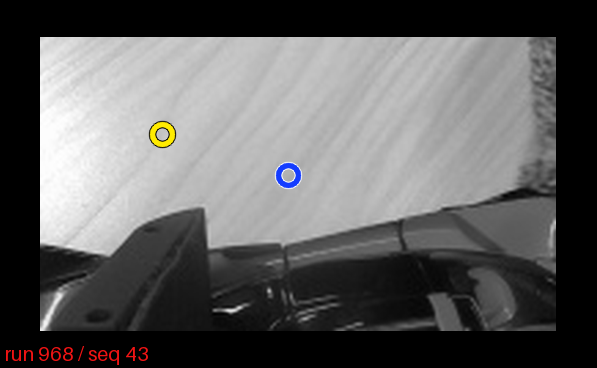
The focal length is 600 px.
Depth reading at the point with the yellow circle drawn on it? 18.7 cm.
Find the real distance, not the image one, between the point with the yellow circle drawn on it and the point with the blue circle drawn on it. 4.4 cm.
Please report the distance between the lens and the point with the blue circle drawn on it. 17.1 cm.
